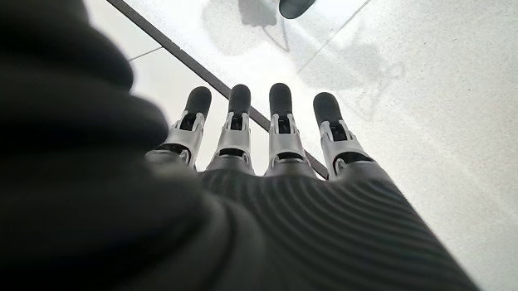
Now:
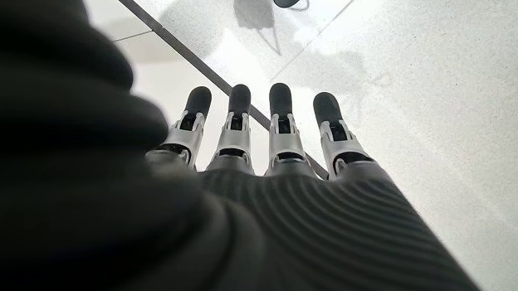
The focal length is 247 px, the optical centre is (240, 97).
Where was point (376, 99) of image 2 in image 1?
[387, 107]
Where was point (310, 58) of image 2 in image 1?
[319, 67]
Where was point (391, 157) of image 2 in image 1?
[404, 164]
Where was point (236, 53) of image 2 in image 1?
[244, 65]
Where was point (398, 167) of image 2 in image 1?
[411, 174]
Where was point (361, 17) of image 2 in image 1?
[369, 25]
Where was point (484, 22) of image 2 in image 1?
[495, 26]
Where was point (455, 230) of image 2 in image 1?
[472, 236]
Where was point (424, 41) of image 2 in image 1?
[435, 46]
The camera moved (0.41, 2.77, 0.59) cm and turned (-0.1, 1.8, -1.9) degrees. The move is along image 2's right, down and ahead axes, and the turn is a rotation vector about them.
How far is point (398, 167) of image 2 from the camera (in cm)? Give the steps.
Same point in image 1: (411, 174)
Lens distortion: small
Without the rotation = (411, 174) rotated by (0.1, -1.8, 1.9) degrees = (397, 177)
Shift in y = 177 - 167 = 10 px
Pixels from centre = 177 - 97 = 80 px
Depth = (focal length * move down - pixels from centre * move ahead) / shift = (247 * 2.77 - 80 * 0.59) / 10 = (684.19 - 47.2) / 10 = 636.99 / 10 = 63.7 cm
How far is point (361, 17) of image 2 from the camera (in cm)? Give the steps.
Same point in image 1: (369, 25)
Lens distortion: small
Without the rotation = (369, 25) rotated by (0.1, -1.8, 1.9) degrees = (362, 30)
Shift in y = 30 - 17 = 13 px
Pixels from centre = 30 - 97 = -67 px
Depth = (focal length * move down - pixels from centre * move ahead) / shift = (247 * 2.77 - (-67) * 0.59) / 13 = (684.19 - (-39.53)) / 13 = 723.72 / 13 = 55.7 cm
